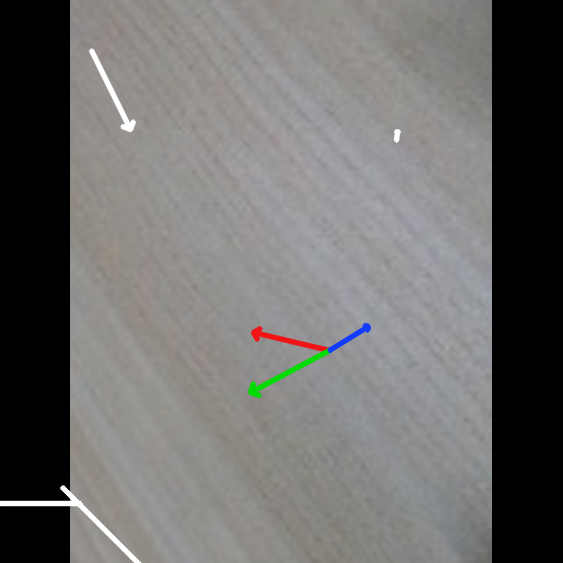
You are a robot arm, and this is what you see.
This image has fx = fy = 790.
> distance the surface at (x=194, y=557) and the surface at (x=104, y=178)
2.8 inches.
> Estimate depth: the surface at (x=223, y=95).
5.3 inches.
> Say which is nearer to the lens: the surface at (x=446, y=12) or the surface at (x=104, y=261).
The surface at (x=446, y=12).
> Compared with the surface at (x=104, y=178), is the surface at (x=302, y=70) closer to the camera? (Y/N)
Y.
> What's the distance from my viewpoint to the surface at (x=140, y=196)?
5.7 inches.
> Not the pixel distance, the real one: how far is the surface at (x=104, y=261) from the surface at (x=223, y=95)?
1.5 inches.
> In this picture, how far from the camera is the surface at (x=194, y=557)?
5.1 inches.
